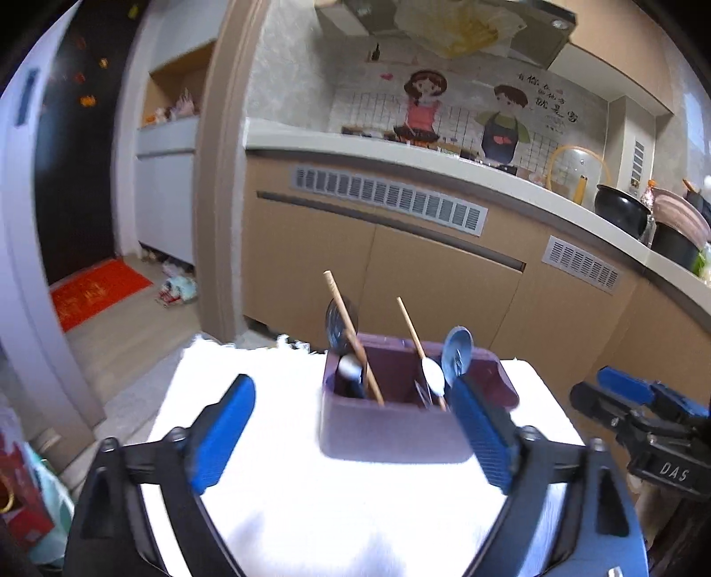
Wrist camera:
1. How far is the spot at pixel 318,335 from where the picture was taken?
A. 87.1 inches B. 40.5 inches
B
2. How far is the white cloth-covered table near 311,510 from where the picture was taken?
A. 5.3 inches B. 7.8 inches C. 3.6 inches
B
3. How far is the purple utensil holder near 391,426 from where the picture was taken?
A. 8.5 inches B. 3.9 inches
A
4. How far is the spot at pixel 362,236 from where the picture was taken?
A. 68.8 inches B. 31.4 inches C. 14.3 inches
B
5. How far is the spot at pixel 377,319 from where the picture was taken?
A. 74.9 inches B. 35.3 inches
B
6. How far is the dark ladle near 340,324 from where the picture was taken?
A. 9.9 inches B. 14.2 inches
A
